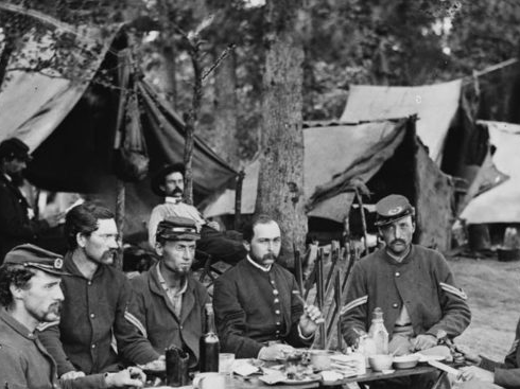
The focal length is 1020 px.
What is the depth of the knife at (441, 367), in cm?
497.7
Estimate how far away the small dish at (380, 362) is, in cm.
494.5
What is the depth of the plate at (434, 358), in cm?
506.6
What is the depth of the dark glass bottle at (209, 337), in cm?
462.9
